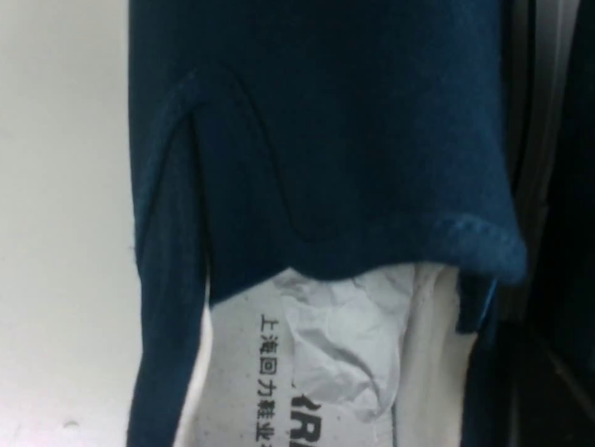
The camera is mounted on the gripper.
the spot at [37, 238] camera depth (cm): 15.9
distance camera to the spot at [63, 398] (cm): 16.4
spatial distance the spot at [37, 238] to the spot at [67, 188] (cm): 1.6
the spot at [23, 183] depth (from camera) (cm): 15.7
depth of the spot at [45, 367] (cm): 16.3
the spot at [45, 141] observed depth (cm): 15.6
